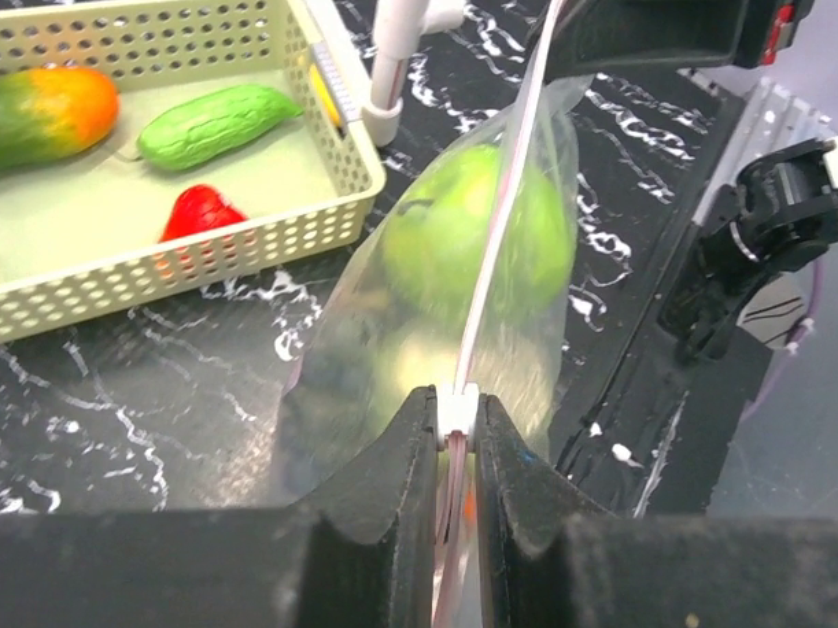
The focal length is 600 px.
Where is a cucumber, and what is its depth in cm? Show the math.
Location: (222, 119)
Edges: (143, 155), (282, 93)
Size in pixels = √((282 − 143)² + (155 − 93)²) = 152 px
Actual size ≈ 11.9 cm
Distance = focal length × actual size / size in pixels = 600 × 11.9 / 152 = 47.0 cm
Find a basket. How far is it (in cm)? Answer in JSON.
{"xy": [29, 254], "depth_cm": 42.3}
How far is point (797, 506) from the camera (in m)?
0.51
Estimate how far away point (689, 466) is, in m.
0.50
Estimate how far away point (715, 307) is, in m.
0.55
